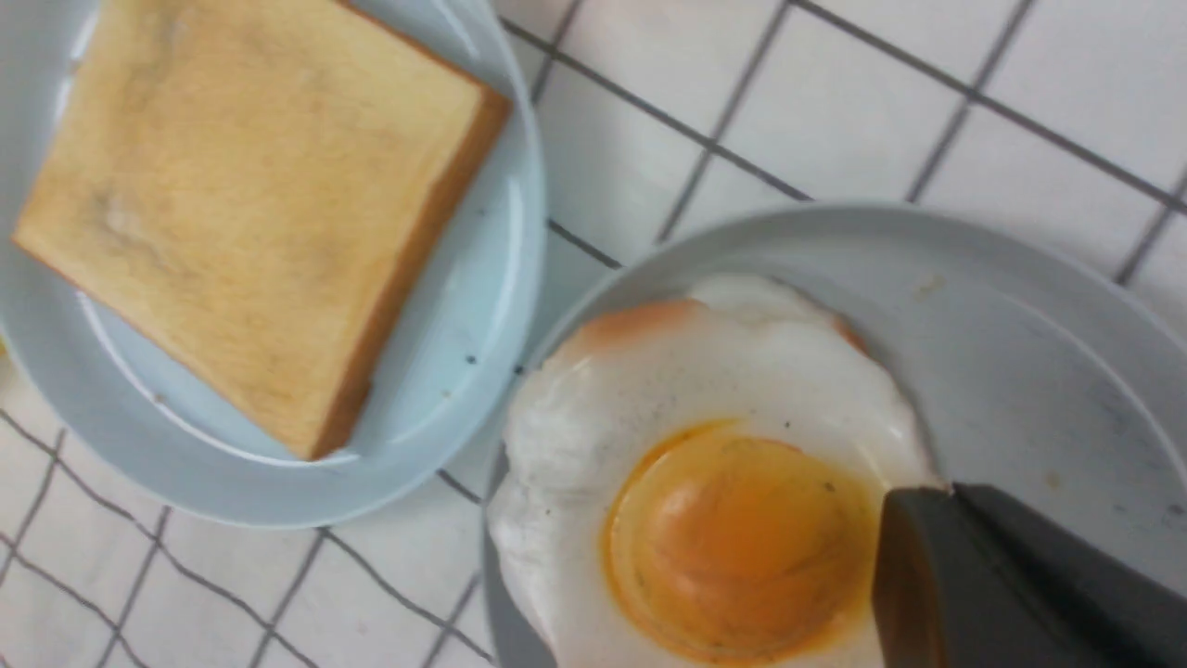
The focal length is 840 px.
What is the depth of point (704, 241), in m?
0.204
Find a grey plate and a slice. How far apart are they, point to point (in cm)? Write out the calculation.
Grey plate: pixel (1036, 365), depth ≈ 19.9 cm
Slice: pixel (274, 140), depth ≈ 22.6 cm
Difference in the image plane ≈ 19.9 cm
Depth difference = 22.6 − 19.9 = 2.7 cm
Straight-line distance = √(difference in the image plane² + depth difference²) = √(19.9² + 2.7²) = 20.1 cm
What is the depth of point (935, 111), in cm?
20.1
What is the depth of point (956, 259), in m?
0.199
